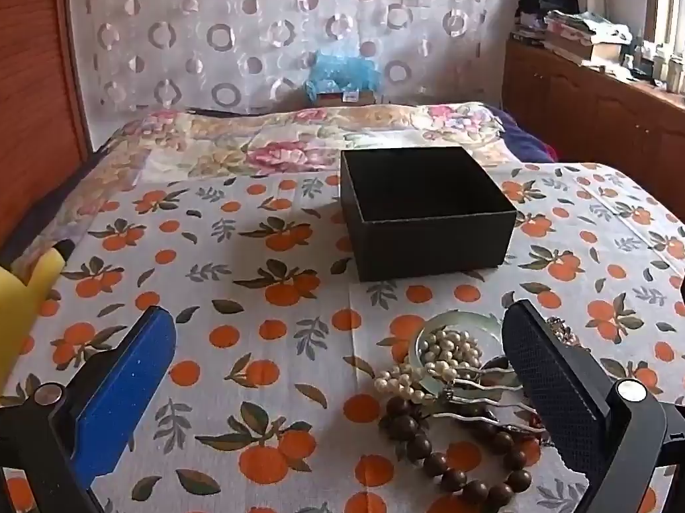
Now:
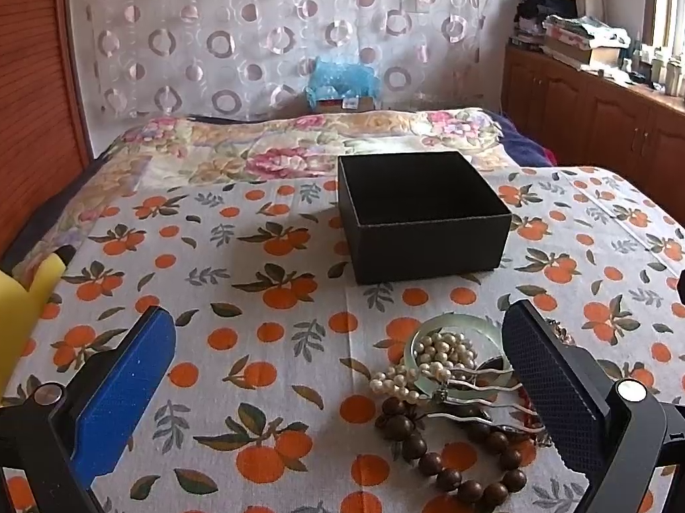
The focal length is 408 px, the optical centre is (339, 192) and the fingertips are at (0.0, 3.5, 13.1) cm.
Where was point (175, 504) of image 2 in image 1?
[177, 505]
